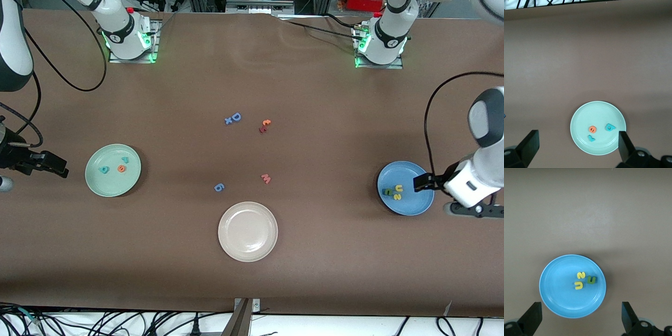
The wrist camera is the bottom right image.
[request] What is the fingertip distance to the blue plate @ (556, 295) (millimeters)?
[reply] approx. 283 mm
